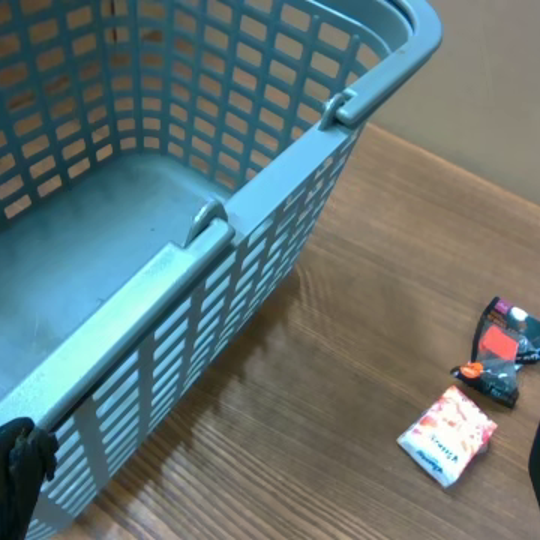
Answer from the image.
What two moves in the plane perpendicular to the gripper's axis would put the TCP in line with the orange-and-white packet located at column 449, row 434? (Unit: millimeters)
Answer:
135 mm right, then 230 mm down
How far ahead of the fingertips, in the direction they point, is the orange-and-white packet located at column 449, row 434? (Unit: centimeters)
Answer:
~23.5 cm
